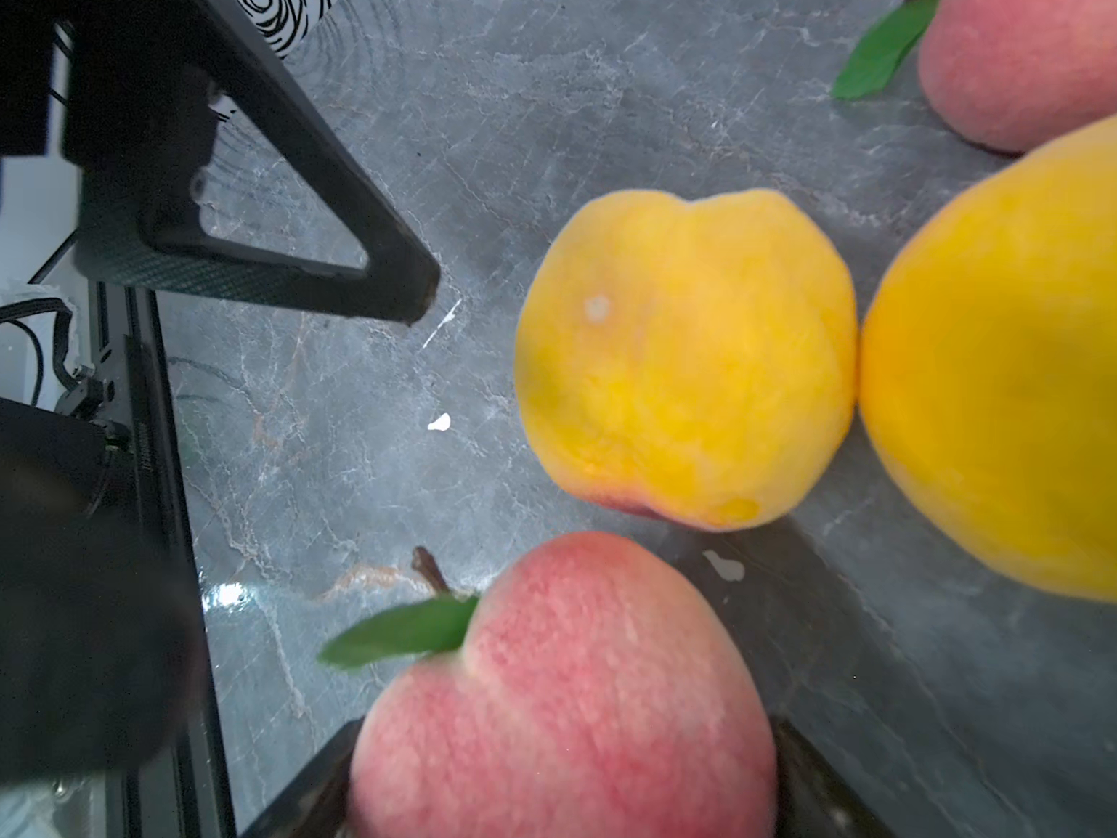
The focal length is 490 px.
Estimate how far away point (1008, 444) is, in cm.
7.0
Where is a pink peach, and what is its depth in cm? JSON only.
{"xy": [563, 696], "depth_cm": 7.0}
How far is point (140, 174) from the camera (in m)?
0.101
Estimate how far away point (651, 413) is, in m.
0.089
